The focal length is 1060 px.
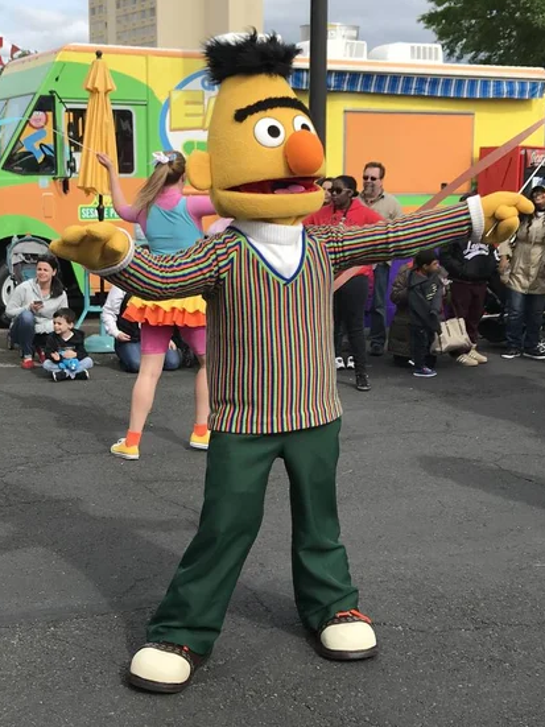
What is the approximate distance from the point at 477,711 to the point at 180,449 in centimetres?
359

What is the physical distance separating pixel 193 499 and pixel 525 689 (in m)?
2.48

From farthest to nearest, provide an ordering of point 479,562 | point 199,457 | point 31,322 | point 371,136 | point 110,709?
point 371,136, point 31,322, point 199,457, point 479,562, point 110,709

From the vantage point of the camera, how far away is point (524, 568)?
4557 millimetres

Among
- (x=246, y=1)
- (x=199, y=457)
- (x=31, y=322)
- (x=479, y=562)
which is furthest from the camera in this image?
(x=246, y=1)

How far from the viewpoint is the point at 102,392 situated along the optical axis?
845cm

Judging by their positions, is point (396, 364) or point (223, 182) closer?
point (223, 182)

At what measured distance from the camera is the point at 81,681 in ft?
11.5

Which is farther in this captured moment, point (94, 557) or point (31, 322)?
point (31, 322)

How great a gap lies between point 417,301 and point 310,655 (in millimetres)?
5976

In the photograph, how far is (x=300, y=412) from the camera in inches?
137

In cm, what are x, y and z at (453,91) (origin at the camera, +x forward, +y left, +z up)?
(1286, -221, 332)

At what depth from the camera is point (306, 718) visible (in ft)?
10.7

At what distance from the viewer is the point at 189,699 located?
338 cm

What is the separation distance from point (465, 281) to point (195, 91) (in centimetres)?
382

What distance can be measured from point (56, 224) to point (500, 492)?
712 cm

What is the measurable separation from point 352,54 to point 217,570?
10.2 m

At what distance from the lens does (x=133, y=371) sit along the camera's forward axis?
9291 millimetres

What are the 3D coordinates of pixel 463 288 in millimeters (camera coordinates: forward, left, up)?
(10098, -1831, 720)

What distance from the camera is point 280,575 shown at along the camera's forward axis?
4.44 metres

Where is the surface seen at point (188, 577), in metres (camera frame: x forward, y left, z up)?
(3.47, 0.28, -0.70)

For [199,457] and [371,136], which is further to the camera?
[371,136]

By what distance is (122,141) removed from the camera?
11697 millimetres
